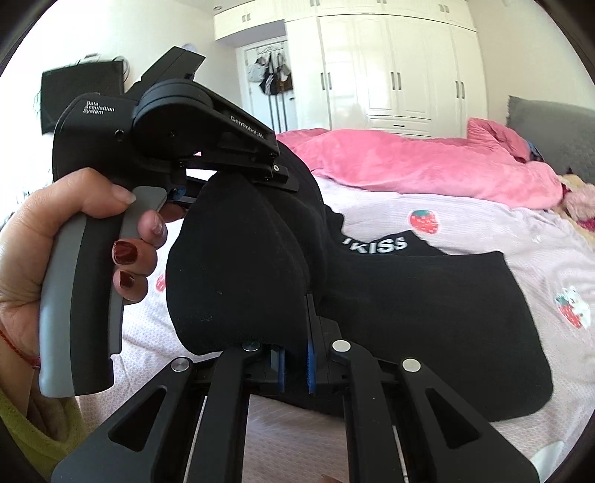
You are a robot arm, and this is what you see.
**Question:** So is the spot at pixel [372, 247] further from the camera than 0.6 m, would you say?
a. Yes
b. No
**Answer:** b.

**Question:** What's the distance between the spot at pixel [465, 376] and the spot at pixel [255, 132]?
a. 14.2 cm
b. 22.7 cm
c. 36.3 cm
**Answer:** b.

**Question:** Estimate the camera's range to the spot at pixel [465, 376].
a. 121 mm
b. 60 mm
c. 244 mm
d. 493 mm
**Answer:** a.

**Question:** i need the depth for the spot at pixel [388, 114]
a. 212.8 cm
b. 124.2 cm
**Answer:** a.

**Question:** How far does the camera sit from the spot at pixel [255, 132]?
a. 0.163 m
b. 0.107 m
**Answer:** b.

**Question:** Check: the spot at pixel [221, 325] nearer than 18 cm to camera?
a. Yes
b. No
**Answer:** a.

